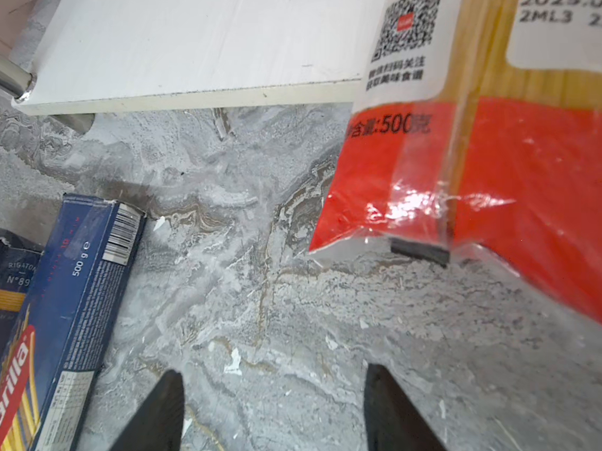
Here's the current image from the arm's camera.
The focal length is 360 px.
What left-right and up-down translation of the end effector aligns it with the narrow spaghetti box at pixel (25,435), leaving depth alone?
Left by 145 millimetres and down by 138 millimetres
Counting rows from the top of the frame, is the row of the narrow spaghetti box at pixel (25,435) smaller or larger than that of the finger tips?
Larger
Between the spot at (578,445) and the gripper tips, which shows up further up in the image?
The gripper tips
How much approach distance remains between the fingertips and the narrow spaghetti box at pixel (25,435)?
Approx. 69 millimetres
